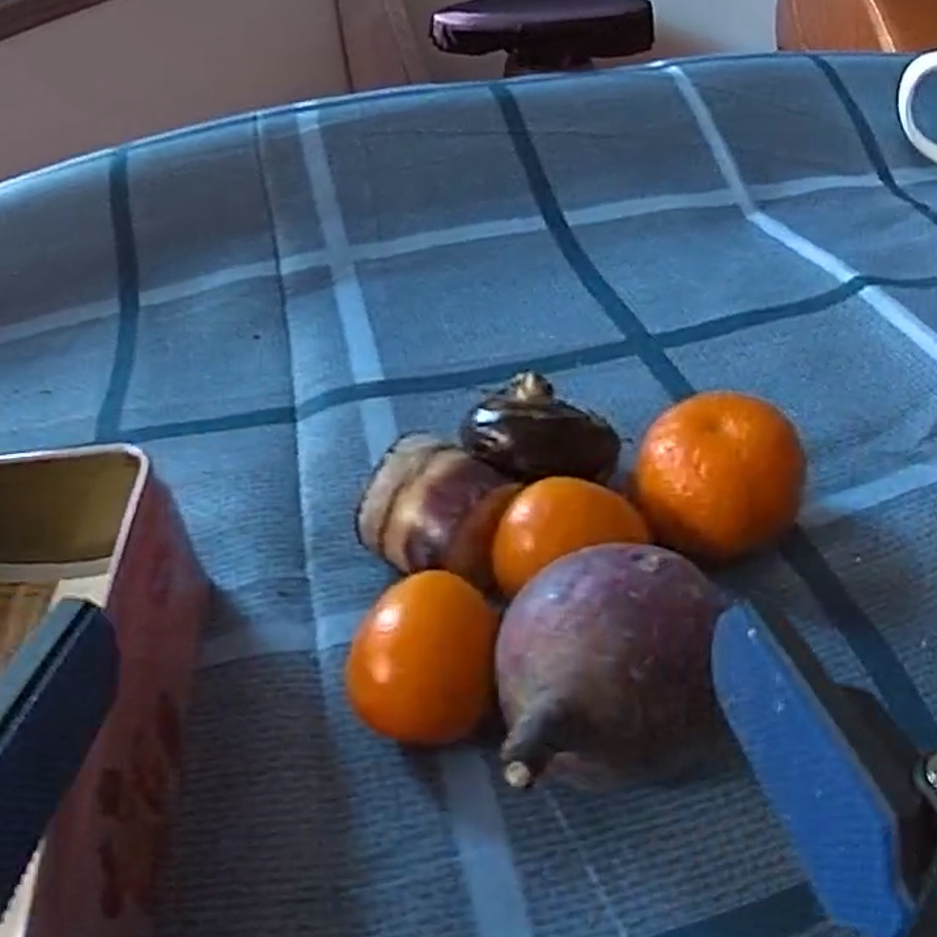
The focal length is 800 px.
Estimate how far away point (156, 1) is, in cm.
153.3
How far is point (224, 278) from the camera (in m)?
0.368
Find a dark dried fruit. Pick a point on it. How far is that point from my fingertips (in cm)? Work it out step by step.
Where the fingertips would meet: at (411, 596), depth ≈ 13.1 cm
Dark dried fruit: at (526, 433), depth ≈ 21.7 cm
Ahead = object depth − fingertip depth = 21.7 − 13.1 = 8.6 cm
Right of the fingertips ≈ 3.1 cm
Down from the fingertips ≈ -2.2 cm
Straight-line distance = √(ahead² + right² + down²) = √(8.6² + 3.1² + (-2.2)²) = 9.4 cm
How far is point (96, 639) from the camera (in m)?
0.103
